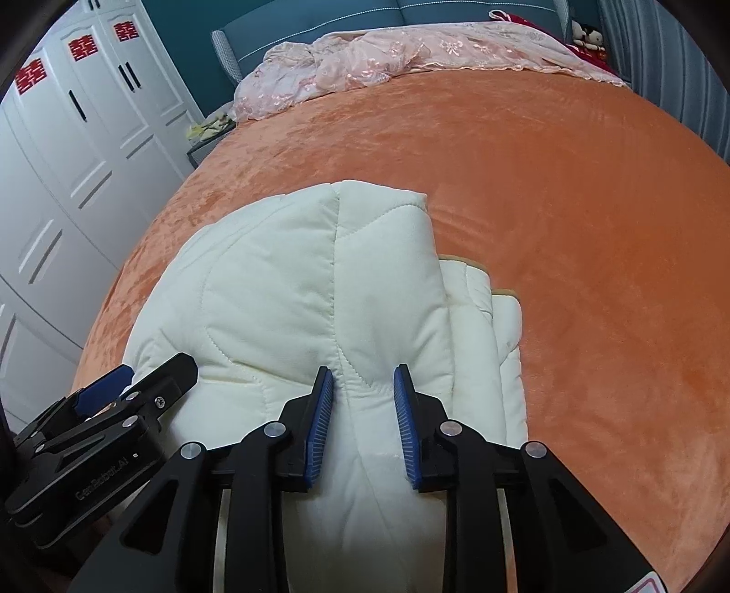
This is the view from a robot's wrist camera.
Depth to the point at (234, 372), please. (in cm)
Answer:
12.2
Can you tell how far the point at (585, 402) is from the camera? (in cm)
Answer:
13.4
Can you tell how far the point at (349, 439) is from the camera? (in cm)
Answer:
10.3
